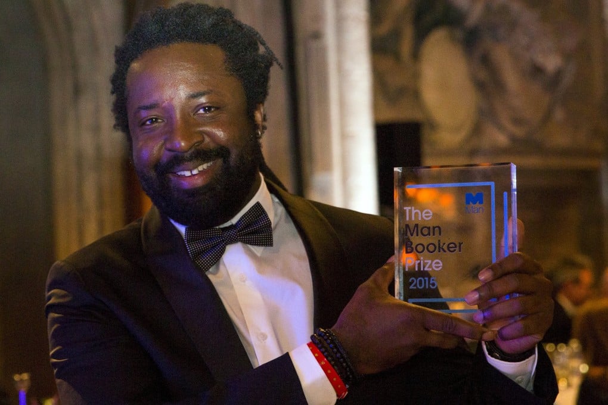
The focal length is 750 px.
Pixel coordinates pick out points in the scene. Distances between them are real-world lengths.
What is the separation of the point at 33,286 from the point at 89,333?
12.4ft

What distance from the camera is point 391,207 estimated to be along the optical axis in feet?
8.18

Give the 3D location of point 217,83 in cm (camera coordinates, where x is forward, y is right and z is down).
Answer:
(170, -20, -27)

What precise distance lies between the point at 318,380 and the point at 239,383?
156 millimetres

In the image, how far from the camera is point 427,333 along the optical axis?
1.34m

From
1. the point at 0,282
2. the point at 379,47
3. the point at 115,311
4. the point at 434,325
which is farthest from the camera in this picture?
the point at 379,47

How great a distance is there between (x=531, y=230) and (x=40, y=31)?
612 cm

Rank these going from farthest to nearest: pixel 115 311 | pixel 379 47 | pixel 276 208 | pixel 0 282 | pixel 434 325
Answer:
pixel 379 47 > pixel 0 282 > pixel 276 208 > pixel 115 311 > pixel 434 325

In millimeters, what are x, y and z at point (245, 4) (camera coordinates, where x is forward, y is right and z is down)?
(5105, -398, -1356)

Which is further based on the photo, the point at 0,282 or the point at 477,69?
the point at 477,69

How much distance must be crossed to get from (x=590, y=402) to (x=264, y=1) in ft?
10.7

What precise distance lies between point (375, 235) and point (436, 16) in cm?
670

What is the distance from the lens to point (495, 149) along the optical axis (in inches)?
329

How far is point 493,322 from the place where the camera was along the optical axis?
4.61 feet

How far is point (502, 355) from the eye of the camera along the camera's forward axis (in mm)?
1567

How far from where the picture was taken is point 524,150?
8.55 meters

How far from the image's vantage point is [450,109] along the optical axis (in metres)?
8.16

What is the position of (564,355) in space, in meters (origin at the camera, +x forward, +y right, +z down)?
(4.65, 1.62, 0.96)

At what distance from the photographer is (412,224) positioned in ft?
4.89

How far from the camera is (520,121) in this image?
27.9ft

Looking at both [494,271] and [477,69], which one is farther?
[477,69]

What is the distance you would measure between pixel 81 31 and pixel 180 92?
3.76m

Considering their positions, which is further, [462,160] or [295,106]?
[462,160]
